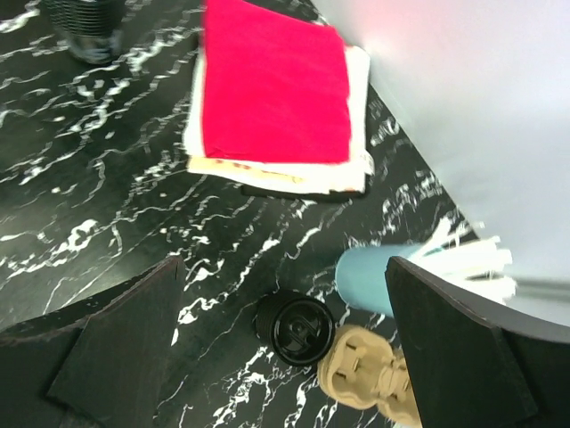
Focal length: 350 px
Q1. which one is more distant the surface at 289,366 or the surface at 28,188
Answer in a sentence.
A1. The surface at 289,366 lies farther out.

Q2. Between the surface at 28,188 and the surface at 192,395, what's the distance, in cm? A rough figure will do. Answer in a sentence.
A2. The distance is about 34 cm.

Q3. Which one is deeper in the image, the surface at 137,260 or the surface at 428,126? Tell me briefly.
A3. Farther: the surface at 428,126

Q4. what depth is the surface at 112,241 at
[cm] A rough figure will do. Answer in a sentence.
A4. The depth is 45 cm.

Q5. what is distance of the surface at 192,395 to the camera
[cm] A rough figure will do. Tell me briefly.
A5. Maybe 47 cm.

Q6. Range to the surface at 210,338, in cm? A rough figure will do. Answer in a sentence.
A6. Its depth is about 49 cm.

